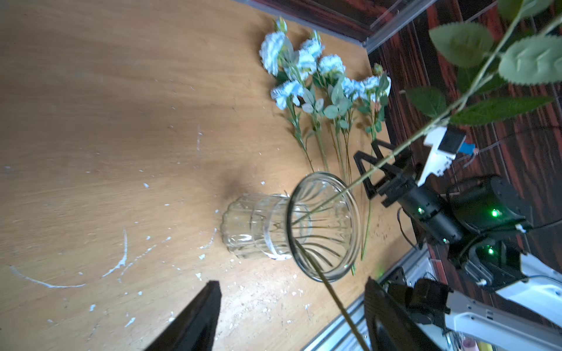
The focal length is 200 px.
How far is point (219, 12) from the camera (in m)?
0.415
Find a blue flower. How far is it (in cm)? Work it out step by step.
Pixel: (291, 88)
Endpoints: (276, 102), (303, 88)
Size in pixels = √((303 - 276)² + (102 - 88)²) = 30 px
Physical size ≈ 6.6 cm
Distance = focal length × physical size / size in pixels = 200 × 6.6 / 30 = 44.0 cm
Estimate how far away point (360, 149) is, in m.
0.625
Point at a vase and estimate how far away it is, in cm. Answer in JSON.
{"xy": [260, 232], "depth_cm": 23.5}
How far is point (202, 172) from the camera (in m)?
0.339
